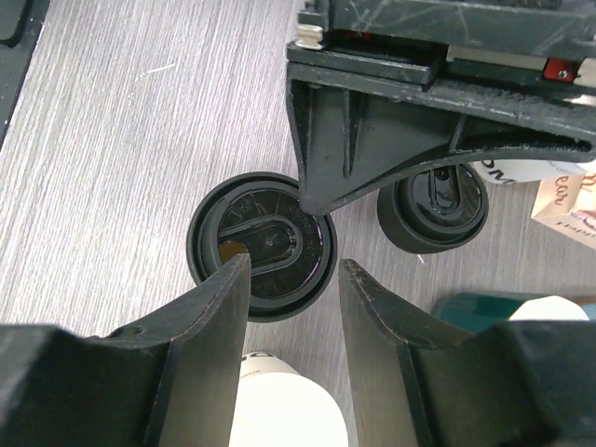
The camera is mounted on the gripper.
The gap from the gripper tips to the cream-white paper cup near [284, 410] is around 108 mm.
